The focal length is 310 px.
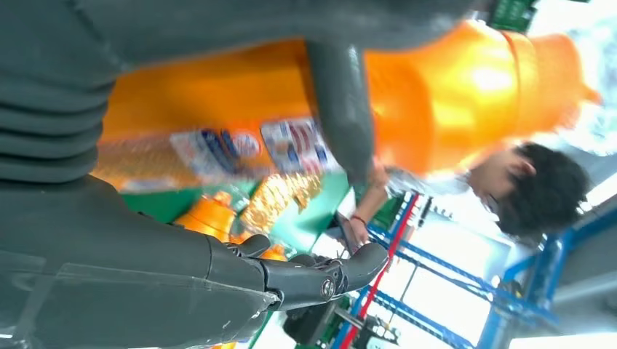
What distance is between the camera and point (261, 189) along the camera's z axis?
488mm

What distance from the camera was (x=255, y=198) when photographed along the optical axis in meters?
0.485

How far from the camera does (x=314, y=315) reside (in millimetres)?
849

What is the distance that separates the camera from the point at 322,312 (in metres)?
0.861

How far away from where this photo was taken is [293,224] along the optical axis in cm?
65.3

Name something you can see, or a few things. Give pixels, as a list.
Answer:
- bottle [436, 95]
